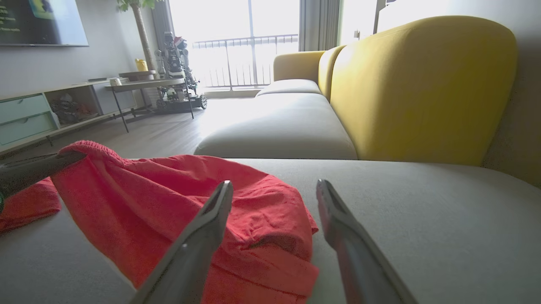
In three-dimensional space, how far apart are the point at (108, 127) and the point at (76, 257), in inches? 102.0 inches
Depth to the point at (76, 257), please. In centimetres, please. 25.4 centimetres
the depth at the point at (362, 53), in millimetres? 726 millimetres
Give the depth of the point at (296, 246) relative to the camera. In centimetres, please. 18.3 centimetres
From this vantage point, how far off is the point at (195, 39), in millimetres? 3350 millimetres
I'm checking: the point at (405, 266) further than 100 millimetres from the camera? Yes
